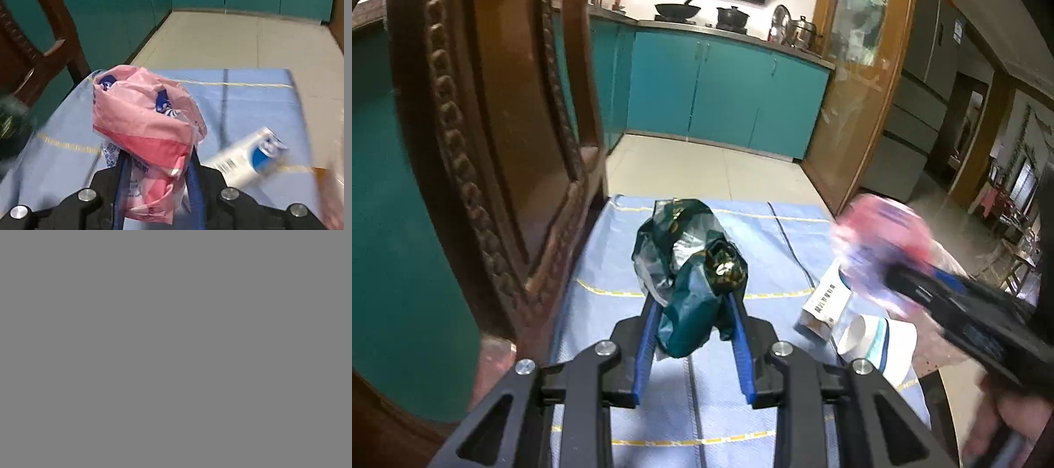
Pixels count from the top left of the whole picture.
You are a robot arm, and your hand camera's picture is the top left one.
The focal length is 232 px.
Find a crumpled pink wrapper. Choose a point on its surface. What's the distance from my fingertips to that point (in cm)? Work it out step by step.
Where the fingertips would meet: at (161, 156), depth ~ 12.9 cm
Crumpled pink wrapper: at (144, 126), depth ~ 11.5 cm
Forward = object depth - fingertip depth = 11.5 - 12.9 = -1.4 cm
Right of the fingertips ~ -0.9 cm
Down from the fingertips ~ -2.0 cm
Distance = sqrt(forward**2 + right**2 + down**2) = sqrt((-1.4)**2 + (-0.9)**2 + (-2.0)**2) = 2.6 cm
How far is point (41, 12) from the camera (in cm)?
63.8
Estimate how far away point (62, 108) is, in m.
0.390
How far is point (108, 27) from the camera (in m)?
1.019
